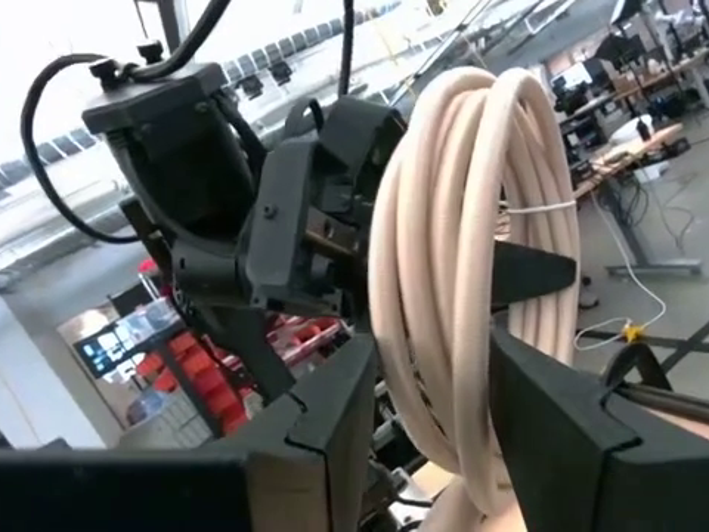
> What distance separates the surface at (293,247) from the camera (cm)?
15.7 centimeters
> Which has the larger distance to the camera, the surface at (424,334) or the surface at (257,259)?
The surface at (257,259)
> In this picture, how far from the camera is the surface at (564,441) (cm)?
6.7 centimeters
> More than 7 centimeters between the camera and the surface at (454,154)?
Yes
